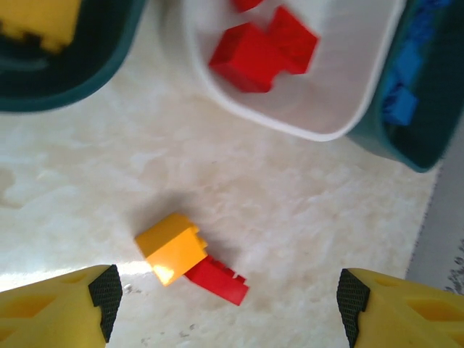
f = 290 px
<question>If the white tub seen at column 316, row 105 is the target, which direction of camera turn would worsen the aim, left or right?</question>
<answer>left</answer>
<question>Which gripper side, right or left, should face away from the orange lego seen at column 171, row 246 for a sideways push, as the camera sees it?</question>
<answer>right</answer>
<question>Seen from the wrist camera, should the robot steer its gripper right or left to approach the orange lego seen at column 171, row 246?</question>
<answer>left</answer>
